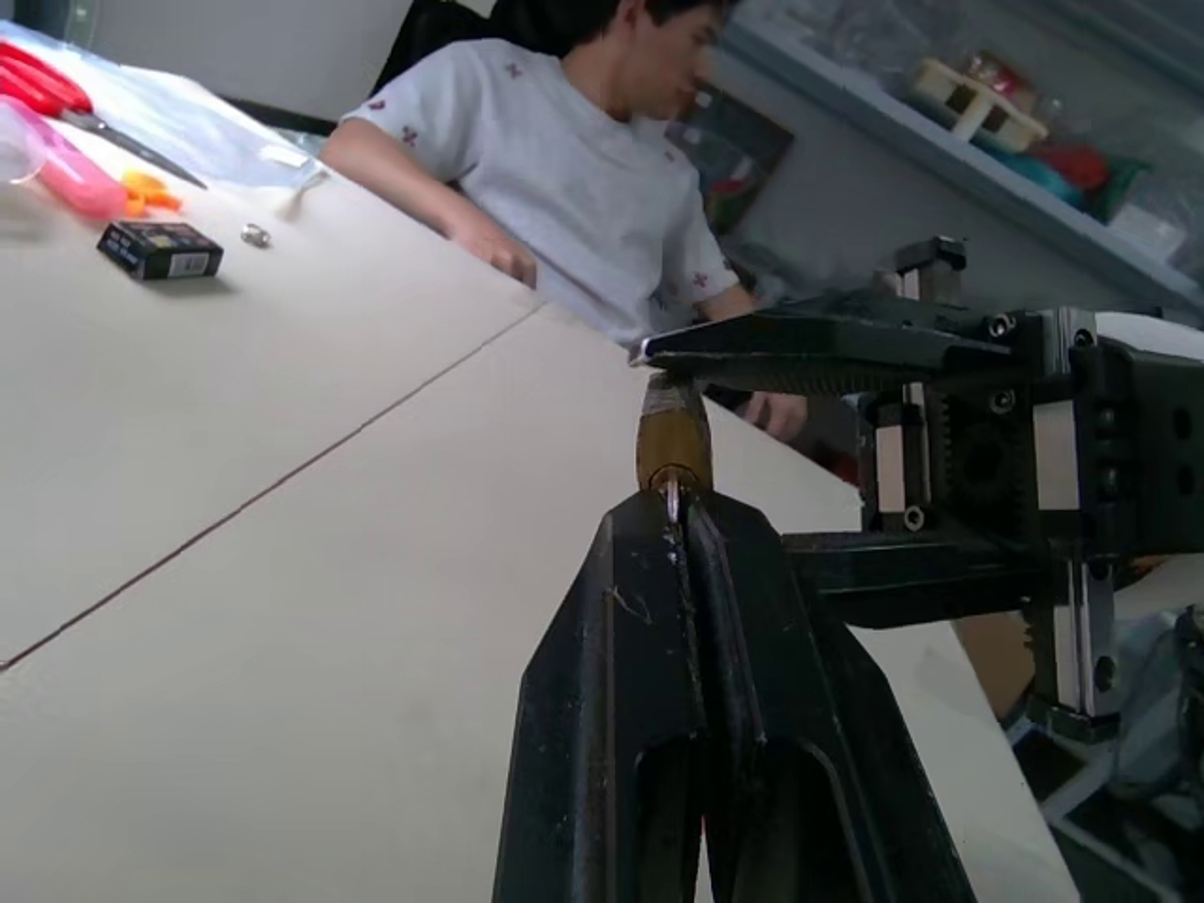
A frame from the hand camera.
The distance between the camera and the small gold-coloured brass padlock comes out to 4.3 in.
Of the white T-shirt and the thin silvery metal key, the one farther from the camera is the white T-shirt.
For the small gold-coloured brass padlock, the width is 0.4 in.
